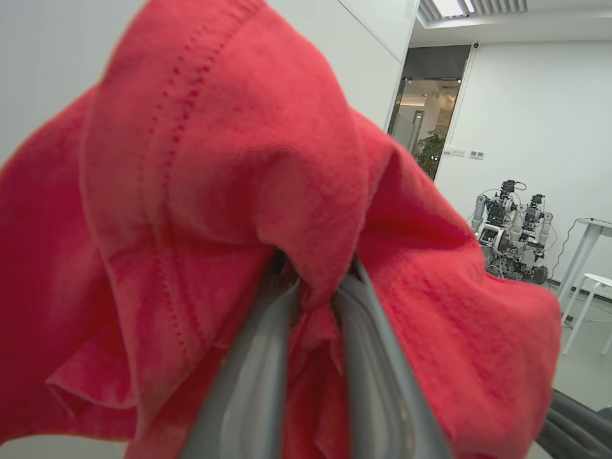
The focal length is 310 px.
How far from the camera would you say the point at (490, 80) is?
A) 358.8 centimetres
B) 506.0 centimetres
A) 358.8 centimetres
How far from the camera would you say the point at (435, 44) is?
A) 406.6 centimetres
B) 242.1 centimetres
A) 406.6 centimetres
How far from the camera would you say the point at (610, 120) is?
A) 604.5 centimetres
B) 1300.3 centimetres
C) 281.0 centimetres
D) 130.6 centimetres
C) 281.0 centimetres
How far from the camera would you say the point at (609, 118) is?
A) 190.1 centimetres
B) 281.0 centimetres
B) 281.0 centimetres
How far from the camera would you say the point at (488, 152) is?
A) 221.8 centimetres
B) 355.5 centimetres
B) 355.5 centimetres
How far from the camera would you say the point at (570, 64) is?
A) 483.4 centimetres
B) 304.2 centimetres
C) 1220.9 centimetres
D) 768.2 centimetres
B) 304.2 centimetres
